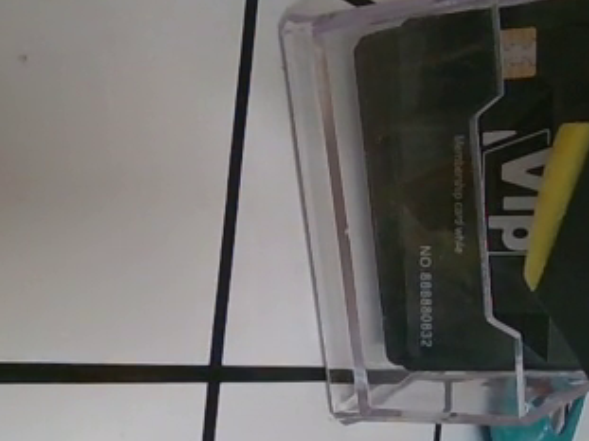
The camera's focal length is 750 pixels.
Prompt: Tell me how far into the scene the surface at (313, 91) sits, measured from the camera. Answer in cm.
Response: Roughly 19.4 centimeters.

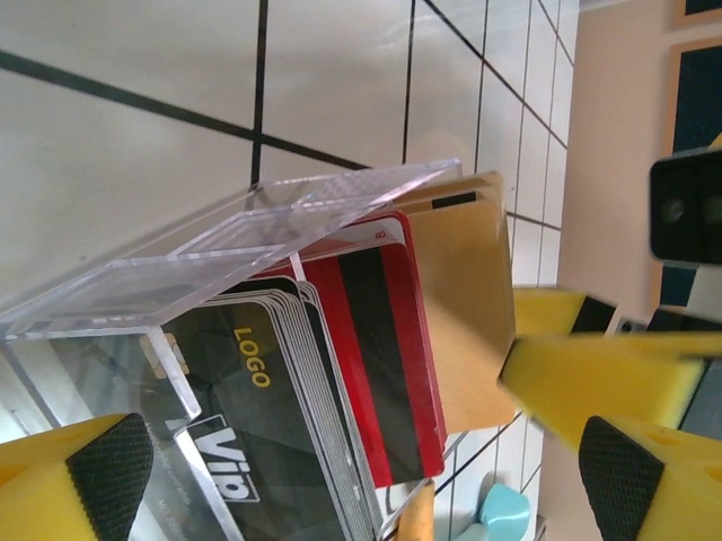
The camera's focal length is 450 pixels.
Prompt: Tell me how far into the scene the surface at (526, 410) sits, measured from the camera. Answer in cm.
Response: Roughly 11.3 centimeters.

